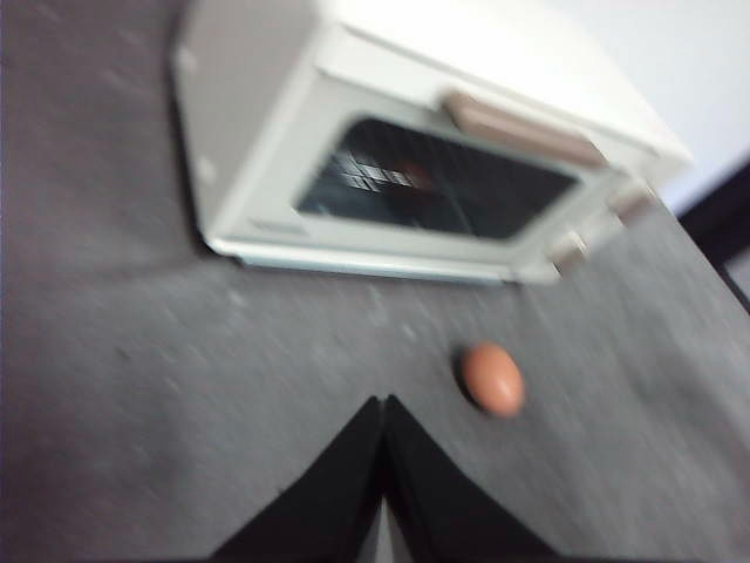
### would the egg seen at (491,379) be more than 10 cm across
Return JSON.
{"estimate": false}

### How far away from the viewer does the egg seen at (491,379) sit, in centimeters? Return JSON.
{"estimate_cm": 42.4}

